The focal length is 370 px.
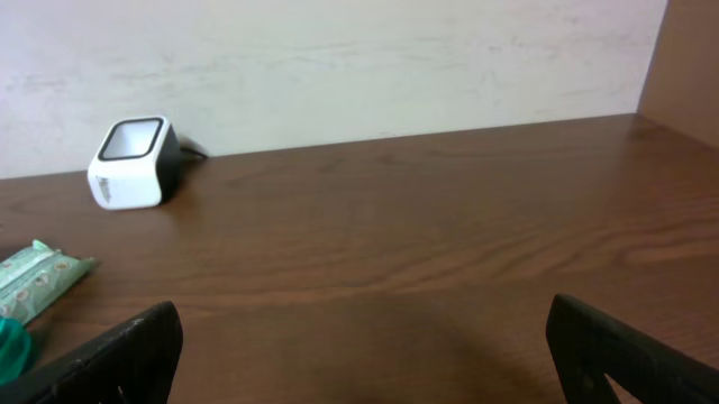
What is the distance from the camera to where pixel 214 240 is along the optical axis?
1.333ft

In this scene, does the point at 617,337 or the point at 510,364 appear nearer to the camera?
the point at 617,337

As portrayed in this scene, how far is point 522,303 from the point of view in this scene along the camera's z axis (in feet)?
0.980

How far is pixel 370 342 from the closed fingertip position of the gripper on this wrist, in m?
0.198

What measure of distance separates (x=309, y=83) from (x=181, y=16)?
194mm

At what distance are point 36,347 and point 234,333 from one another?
0.166 m

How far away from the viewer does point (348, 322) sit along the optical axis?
297mm

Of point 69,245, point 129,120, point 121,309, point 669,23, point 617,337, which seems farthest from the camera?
point 669,23

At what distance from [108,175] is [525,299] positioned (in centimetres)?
48.5

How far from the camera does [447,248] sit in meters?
0.365

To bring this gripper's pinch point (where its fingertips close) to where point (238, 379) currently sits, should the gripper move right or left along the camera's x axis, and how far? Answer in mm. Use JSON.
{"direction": "left", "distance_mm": 84}

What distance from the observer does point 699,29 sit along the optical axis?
51.0 centimetres

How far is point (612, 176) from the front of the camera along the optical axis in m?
0.456

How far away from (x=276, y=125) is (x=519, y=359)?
471 millimetres

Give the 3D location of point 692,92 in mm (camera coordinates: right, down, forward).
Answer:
(492, -158, 528)

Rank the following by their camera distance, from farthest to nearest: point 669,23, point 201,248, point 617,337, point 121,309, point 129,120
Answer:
point 669,23 → point 129,120 → point 201,248 → point 121,309 → point 617,337

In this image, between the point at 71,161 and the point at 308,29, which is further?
the point at 71,161

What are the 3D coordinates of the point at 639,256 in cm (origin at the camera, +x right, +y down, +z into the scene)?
(26.2, 5.2, 33.4)

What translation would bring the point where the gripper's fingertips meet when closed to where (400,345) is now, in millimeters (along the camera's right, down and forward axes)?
(34, 74, 180)

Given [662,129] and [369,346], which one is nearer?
[369,346]

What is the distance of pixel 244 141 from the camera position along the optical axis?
0.595m

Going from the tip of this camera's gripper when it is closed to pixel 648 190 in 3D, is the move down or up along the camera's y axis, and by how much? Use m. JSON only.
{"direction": "up", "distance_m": 0.047}

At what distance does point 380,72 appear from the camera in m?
0.556

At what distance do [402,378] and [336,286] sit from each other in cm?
10.4

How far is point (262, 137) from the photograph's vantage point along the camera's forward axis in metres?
0.594

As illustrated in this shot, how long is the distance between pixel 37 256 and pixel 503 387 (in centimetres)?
43.4

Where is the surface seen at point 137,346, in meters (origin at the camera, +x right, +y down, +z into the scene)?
(-0.046, 0.031, 0.076)
